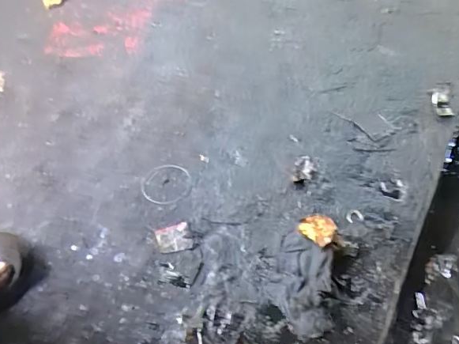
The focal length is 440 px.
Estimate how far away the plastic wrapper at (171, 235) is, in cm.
64.6
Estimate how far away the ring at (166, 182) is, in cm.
70.2
